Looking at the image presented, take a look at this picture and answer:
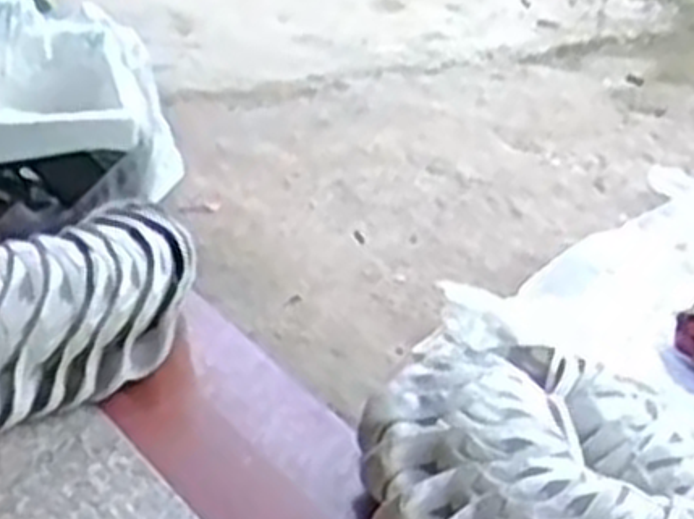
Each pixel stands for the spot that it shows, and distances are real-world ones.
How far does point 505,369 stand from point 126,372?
0.424 metres

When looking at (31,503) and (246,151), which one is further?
(246,151)

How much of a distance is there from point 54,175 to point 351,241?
0.444 meters

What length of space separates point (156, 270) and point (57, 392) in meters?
0.181

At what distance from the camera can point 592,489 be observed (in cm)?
112.2

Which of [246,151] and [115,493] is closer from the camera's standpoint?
[115,493]

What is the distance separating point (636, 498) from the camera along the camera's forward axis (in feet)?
3.619

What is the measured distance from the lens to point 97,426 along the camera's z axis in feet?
4.418

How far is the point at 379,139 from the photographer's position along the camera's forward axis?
2293 mm

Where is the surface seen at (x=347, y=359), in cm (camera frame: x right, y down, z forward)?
(0.0, 12.6, 156.0)

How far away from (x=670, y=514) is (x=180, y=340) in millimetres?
637

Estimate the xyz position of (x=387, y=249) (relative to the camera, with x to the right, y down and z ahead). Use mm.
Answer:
(60, -14, 1862)

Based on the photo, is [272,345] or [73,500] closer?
[73,500]

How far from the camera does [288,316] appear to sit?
1.615 m

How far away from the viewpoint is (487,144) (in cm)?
237.2

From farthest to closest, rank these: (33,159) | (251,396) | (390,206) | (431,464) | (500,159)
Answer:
(500,159) > (390,206) > (33,159) > (251,396) > (431,464)

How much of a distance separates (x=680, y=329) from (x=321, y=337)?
0.485 metres

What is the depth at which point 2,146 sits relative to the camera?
1.670m

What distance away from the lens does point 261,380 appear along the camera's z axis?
144.4 cm

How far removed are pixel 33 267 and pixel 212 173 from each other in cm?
70.7

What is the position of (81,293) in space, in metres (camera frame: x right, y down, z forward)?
(-0.288, 0.037, 1.346)

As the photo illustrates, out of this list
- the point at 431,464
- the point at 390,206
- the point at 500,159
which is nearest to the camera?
the point at 431,464

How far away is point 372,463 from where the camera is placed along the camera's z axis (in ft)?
4.044
